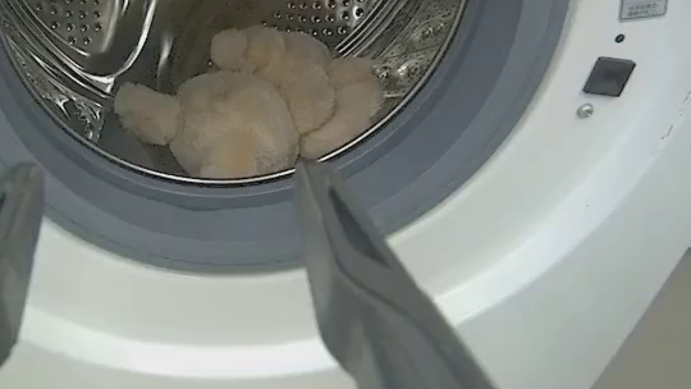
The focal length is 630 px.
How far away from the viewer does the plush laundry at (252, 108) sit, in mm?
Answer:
About 606 millimetres
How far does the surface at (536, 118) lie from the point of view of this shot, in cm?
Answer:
About 40.1 centimetres
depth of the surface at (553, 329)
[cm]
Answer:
About 48.1 centimetres
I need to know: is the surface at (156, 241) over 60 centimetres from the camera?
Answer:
No
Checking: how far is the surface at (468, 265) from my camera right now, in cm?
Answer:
About 45.4 centimetres
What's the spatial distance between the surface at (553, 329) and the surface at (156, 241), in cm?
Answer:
About 27.9 centimetres
